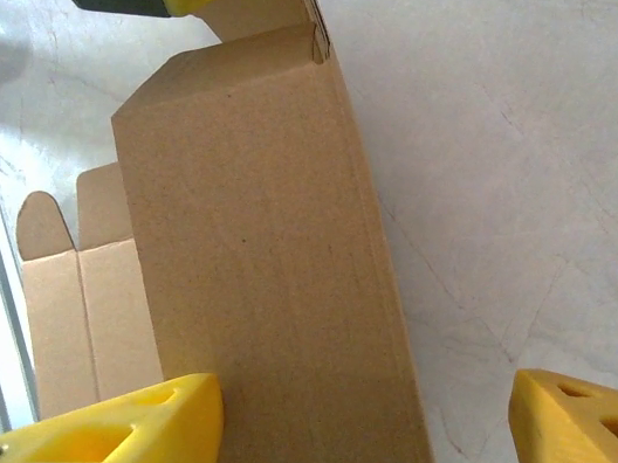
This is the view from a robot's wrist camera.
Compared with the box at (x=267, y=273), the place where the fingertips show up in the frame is lower.
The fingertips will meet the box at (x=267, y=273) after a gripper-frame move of 2.0 centimeters left, 2.2 centimeters up and 1.2 centimeters forward.
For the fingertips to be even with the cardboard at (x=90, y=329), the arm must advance 16.3 centimeters.
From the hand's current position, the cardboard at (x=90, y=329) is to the left.
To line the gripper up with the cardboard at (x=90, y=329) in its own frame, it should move 17.2 centimeters left and 11.5 centimeters down.
